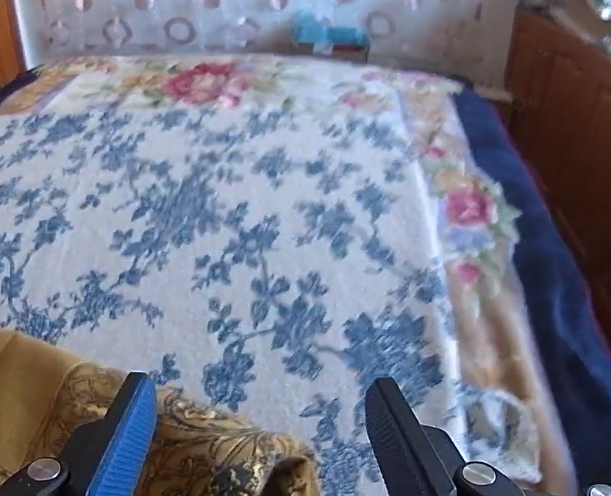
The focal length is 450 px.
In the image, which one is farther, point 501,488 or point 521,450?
point 521,450

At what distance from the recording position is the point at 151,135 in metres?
0.383

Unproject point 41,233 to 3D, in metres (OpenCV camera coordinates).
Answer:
(-0.181, -0.012, 0.274)

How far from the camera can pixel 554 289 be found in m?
0.631

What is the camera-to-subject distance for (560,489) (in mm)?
380

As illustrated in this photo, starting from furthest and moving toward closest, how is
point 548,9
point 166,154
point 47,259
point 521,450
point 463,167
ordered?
point 548,9 → point 463,167 → point 521,450 → point 166,154 → point 47,259

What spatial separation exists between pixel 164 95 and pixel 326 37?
965 mm

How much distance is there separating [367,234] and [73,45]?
7.594 feet

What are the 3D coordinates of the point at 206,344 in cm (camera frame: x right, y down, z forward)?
(-4.8, 4.8, 21.5)

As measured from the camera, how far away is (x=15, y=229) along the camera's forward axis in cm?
27.5

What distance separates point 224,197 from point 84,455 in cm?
25.0

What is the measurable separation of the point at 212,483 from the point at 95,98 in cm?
123.8

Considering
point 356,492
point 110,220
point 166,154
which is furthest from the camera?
point 166,154

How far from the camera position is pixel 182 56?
53.54 inches

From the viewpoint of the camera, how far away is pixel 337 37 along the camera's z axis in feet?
5.942

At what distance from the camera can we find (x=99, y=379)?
0.532 ft

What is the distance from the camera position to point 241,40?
6.445 feet

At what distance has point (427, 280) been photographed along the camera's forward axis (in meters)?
0.255

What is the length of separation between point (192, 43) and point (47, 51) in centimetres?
82.0

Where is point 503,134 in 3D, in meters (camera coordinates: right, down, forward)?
(0.528, -0.302, 1.095)

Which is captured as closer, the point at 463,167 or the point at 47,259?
the point at 47,259

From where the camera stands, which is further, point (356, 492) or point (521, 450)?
point (521, 450)

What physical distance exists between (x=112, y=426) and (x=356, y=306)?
6.63 inches
